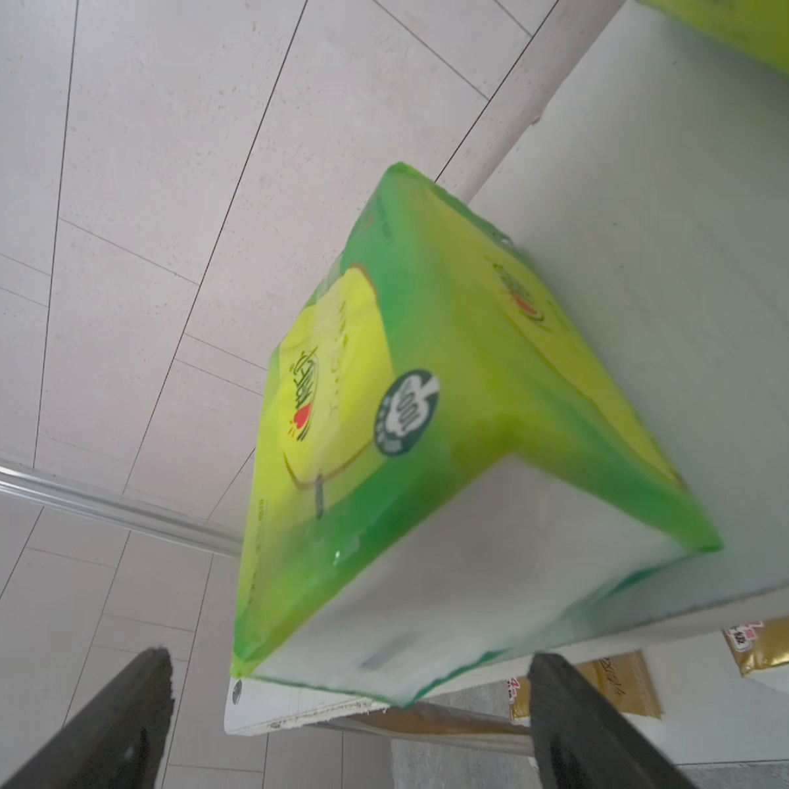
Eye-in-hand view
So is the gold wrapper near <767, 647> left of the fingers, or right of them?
Right.

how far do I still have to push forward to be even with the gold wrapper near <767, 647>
97mm.

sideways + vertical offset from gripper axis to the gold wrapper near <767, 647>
Right: 222mm; down: 117mm.

